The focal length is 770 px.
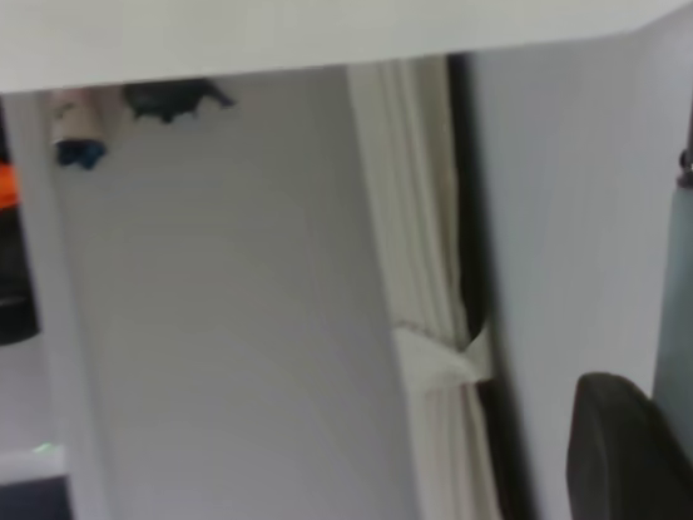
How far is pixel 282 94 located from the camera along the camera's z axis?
159.1cm

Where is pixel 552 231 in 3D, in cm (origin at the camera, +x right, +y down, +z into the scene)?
(26.7, -3.8, 99.2)

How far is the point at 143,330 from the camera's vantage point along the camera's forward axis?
5.303ft

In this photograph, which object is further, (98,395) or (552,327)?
(98,395)

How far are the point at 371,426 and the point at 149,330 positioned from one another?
511mm

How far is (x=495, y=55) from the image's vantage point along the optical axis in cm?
105.9

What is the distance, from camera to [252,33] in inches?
20.71

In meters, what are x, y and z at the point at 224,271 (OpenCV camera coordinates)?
(-0.254, 0.024, 1.614)

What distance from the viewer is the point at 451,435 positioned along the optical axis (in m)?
1.469

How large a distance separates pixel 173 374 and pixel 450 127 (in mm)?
793

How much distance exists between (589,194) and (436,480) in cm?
82.4

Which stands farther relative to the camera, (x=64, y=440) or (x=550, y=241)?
(x=64, y=440)

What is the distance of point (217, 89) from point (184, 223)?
11.15 inches

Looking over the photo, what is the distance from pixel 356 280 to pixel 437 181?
0.427 metres

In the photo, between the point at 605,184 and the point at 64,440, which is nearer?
the point at 605,184

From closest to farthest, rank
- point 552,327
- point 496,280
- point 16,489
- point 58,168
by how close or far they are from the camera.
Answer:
point 552,327 → point 496,280 → point 58,168 → point 16,489

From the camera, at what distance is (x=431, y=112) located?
124.2cm

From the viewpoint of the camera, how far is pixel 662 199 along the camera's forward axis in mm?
718

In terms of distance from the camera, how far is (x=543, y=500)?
4.214ft

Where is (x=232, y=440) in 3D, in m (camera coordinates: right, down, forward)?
(-0.241, 0.384, 1.646)

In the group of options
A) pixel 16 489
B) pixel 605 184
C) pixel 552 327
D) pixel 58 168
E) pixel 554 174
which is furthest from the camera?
pixel 16 489

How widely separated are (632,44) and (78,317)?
125.1cm

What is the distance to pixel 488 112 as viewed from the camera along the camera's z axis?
1137mm
